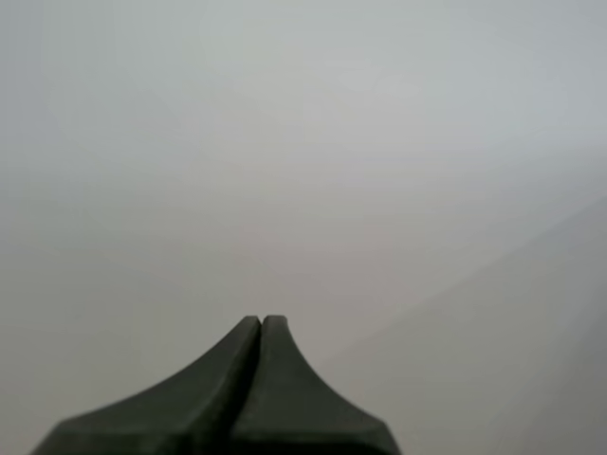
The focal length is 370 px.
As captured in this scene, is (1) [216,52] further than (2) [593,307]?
No

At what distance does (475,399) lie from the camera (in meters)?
0.43

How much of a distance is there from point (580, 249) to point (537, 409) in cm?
19.8

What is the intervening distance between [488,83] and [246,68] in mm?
243

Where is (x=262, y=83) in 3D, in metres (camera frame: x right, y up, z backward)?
(-0.043, 0.145, -0.359)

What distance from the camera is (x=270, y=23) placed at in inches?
13.86

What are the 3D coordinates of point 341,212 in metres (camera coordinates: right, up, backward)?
(0.037, 0.019, -0.382)

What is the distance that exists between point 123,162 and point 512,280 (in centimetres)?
42.9

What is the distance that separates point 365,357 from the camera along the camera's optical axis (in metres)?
0.42

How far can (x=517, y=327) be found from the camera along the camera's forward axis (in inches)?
16.26

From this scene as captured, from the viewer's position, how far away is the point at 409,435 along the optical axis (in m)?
0.44

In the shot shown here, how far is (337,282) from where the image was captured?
397mm

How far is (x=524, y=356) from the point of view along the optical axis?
42.0 cm

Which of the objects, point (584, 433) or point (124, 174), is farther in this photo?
point (584, 433)

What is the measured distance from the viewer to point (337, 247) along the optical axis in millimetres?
389

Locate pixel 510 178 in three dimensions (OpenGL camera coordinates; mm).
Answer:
(213, 55, -380)

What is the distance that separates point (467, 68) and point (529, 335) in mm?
301

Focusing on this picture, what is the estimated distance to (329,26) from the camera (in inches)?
13.89

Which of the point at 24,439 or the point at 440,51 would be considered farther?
the point at 24,439

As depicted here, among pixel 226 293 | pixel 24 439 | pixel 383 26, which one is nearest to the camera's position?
pixel 383 26

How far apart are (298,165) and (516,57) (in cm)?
24.1

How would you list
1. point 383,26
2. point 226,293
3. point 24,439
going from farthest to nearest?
point 24,439
point 226,293
point 383,26

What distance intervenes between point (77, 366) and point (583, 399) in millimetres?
592
